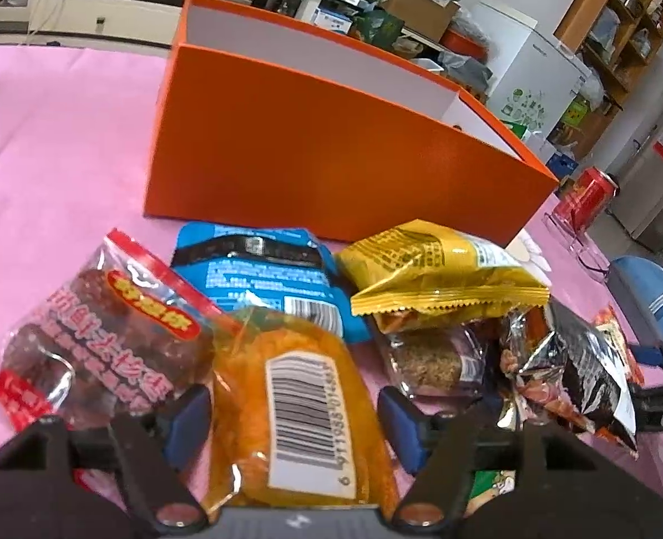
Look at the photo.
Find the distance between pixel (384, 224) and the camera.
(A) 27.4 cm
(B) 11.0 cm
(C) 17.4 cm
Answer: A
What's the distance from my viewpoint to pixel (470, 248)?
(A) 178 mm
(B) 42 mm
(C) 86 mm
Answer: A
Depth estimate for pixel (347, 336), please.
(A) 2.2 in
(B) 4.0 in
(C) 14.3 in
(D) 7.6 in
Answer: D
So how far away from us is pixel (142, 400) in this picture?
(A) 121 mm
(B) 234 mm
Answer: A
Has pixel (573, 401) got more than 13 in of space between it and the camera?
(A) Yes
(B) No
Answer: B
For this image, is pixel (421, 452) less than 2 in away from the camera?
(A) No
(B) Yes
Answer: A
